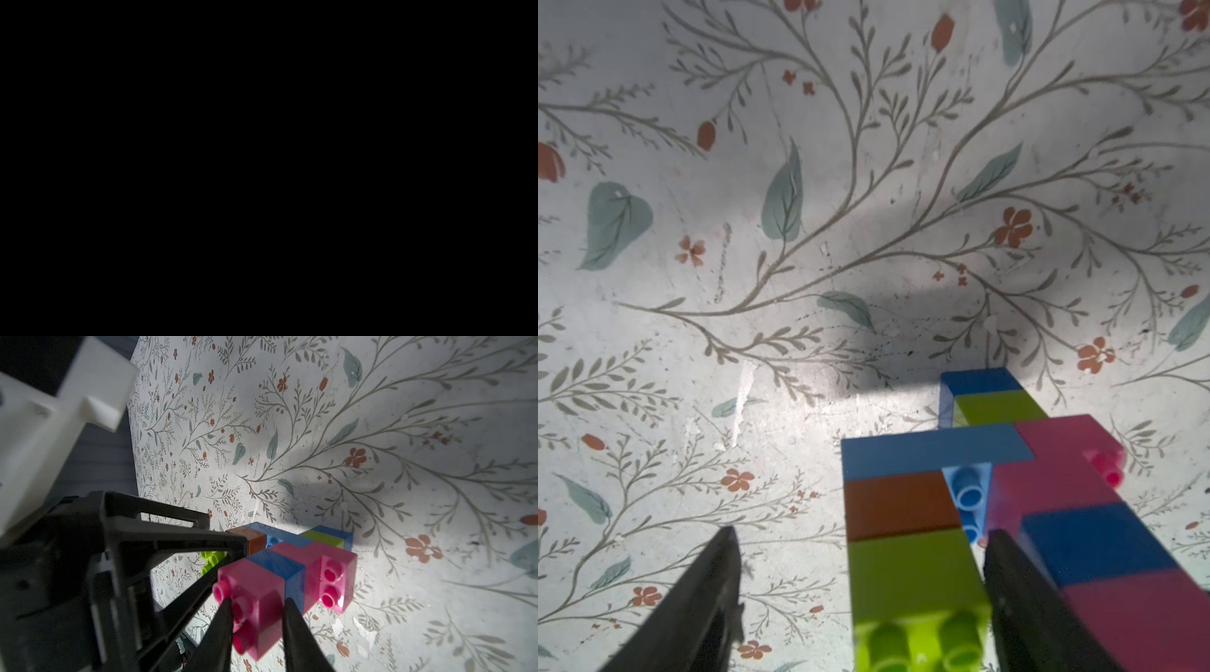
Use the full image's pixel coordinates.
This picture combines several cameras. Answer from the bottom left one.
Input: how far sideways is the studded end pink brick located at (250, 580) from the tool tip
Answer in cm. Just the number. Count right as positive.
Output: -0.6
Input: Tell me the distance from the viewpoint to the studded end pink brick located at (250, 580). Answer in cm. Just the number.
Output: 9.2
